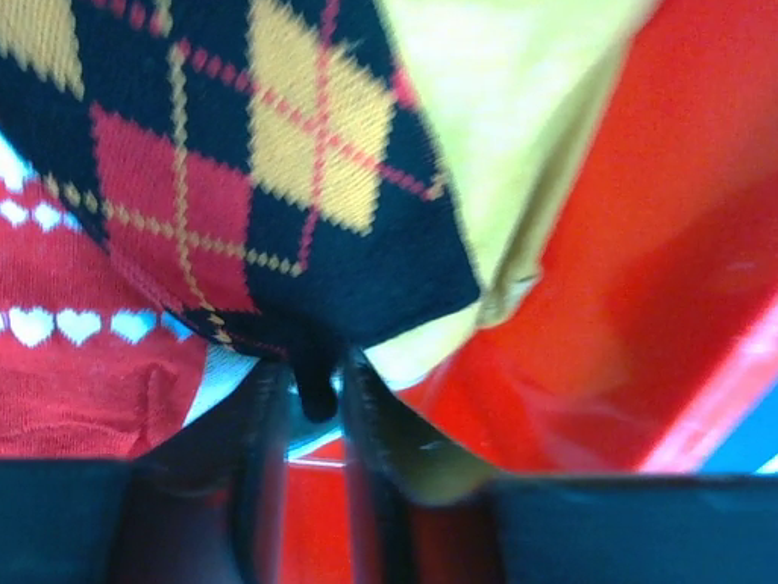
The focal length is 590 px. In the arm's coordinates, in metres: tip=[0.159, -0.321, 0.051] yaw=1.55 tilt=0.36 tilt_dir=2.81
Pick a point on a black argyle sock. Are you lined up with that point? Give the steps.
Black argyle sock: pixel (257, 147)
Going straight down, the gripper lands at: (313, 360)
Offset right in the image ≈ -0.010 m
Offset up in the image ≈ 0.055 m
Image right, in the arm's axes = (cos(yaw), sin(yaw)) = (cos(1.55), sin(1.55)) = (0.021, 1.000)
Image up, in the arm's axes = (-sin(yaw), cos(yaw)) = (-1.000, 0.021)
Move = offset right × image right + offset up × image up = -0.010 × (0.021, 1.000) + 0.055 × (-1.000, 0.021) = (-0.055, -0.009) m
New position = tip + move = (0.159, -0.321) + (-0.055, -0.009) = (0.104, -0.330) m
Distance to move = √((-0.055)² + (-0.009)²) = 0.056 m
Lined up (within 0.02 m)? 0.056 ≥ 0.02, so no
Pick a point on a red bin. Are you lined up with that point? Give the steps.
Red bin: pixel (636, 299)
Going straight down, the gripper lands at: (313, 360)
Offset right in the image ≈ 0.073 m
Offset up in the image ≈ 0.021 m
Image right, in the arm's axes = (cos(yaw), sin(yaw)) = (cos(1.55), sin(1.55)) = (0.021, 1.000)
Image up, in the arm's axes = (-sin(yaw), cos(yaw)) = (-1.000, 0.021)
Move = offset right × image right + offset up × image up = 0.073 × (0.021, 1.000) + 0.021 × (-1.000, 0.021) = (-0.019, 0.073) m
New position = tip + move = (0.159, -0.321) + (-0.019, 0.073) = (0.140, -0.248) m
Distance to move = √((-0.019)² + 0.073²) = 0.075 m
Lined up (within 0.02 m)? 0.075 ≥ 0.02, so no
